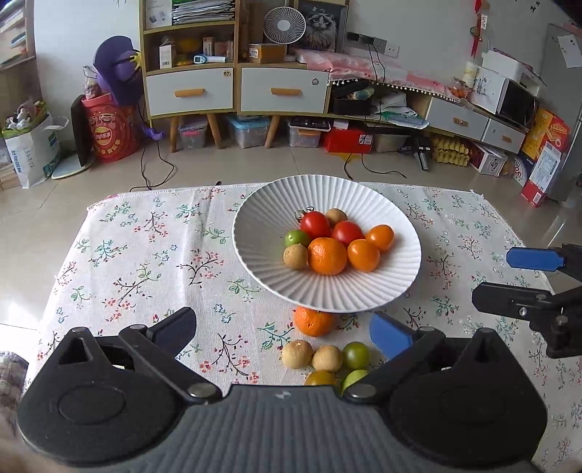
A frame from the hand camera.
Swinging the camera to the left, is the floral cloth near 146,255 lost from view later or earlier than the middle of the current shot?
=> later
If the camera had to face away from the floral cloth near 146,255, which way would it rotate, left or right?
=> right
